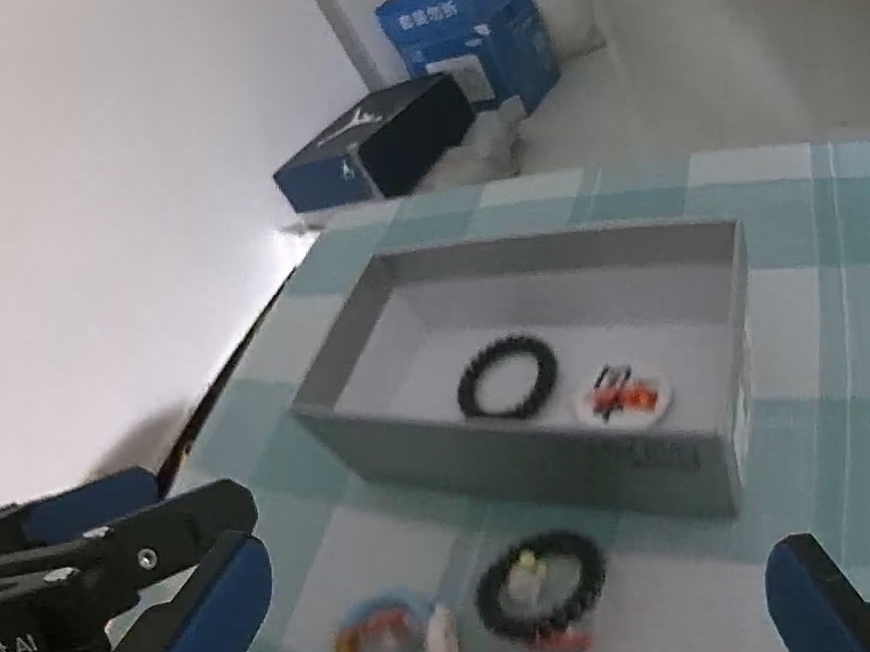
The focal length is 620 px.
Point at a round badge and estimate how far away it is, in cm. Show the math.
Pixel: (624, 395)
Endpoints: (579, 392), (670, 402)
Apparent span = sqrt((670 - 579)**2 + (402 - 392)**2) = 92 px
True span ~ 4.1 cm
Depth = focal length * true span / apparent span = 620 * 4.1 / 92 = 27.6 cm
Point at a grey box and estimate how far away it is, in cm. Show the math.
Pixel: (652, 296)
Endpoints: (520, 237), (520, 499)
Apparent span = 499 - 237 = 262 px
True span ~ 11.5 cm
Depth = focal length * true span / apparent span = 620 * 11.5 / 262 = 27.2 cm
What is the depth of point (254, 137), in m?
1.10
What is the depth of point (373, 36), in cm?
137.1
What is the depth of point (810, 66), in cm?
117.5
